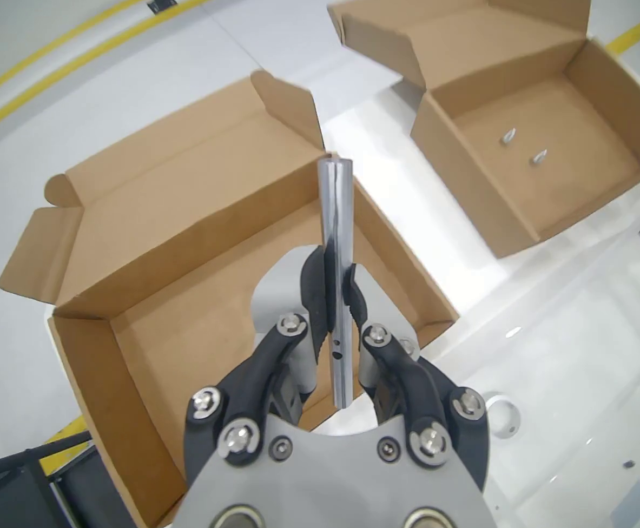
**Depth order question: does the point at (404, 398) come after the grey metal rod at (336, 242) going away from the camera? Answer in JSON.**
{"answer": false}

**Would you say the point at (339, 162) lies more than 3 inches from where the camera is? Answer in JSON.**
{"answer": true}

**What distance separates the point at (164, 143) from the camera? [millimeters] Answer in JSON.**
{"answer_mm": 375}

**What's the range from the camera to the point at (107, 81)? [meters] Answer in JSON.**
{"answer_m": 1.207}

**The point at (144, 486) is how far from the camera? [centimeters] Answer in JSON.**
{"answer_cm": 20.4}

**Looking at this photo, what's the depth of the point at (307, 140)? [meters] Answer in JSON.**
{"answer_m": 0.300}

